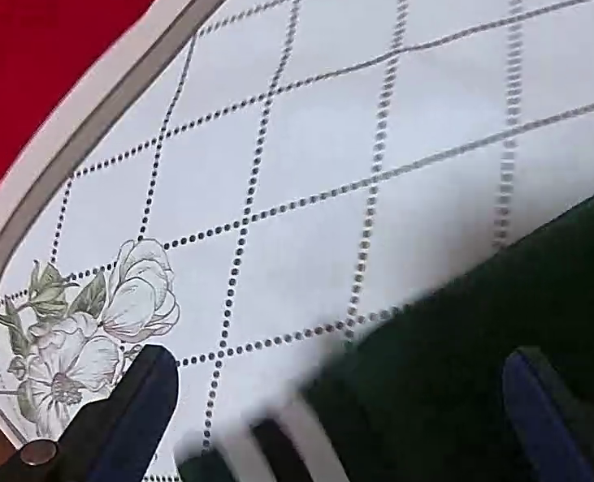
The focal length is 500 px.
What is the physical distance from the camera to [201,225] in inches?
8.40

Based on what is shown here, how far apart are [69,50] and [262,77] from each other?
0.141 m

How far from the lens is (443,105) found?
18.6cm

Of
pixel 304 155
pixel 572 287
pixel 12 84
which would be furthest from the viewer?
pixel 12 84

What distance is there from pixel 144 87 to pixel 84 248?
8.7 cm

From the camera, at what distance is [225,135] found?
0.709 ft

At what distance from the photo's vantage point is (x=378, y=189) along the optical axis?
190mm

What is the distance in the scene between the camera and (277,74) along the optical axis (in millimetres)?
212

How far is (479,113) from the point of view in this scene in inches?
7.12

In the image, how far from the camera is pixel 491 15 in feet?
0.603

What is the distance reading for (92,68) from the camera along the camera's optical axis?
0.251 meters

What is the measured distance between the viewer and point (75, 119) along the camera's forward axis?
0.817 ft

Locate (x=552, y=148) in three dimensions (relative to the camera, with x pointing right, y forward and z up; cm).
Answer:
(9.8, 17.0, 3.5)

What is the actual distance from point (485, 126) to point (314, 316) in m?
0.099

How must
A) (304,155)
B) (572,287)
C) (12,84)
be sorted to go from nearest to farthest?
1. (572,287)
2. (304,155)
3. (12,84)

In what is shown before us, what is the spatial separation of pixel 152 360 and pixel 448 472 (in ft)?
0.330

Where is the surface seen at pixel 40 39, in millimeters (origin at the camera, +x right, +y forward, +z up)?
(-172, 278, 132)

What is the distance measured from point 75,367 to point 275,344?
0.114m

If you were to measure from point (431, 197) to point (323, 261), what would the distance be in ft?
0.158

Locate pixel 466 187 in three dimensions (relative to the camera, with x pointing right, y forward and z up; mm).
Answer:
(64, 179, 20)

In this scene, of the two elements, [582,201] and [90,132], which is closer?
[582,201]

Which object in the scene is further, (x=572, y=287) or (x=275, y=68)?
(x=275, y=68)

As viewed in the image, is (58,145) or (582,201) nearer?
(582,201)
